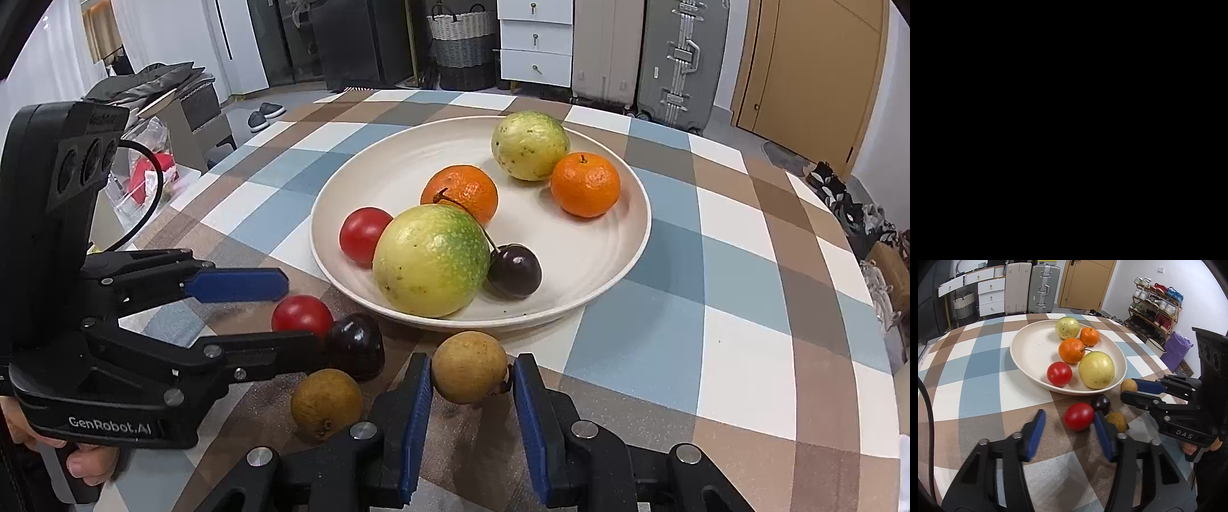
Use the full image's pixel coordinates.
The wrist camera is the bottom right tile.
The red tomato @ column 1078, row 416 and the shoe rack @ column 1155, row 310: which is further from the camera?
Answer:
shoe rack
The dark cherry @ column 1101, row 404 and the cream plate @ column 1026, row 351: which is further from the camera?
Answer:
cream plate
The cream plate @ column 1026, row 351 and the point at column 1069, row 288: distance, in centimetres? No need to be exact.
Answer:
206
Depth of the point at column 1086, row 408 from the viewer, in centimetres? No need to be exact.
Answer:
12
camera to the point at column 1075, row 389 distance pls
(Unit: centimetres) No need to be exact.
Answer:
16
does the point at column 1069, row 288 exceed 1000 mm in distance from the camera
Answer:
Yes
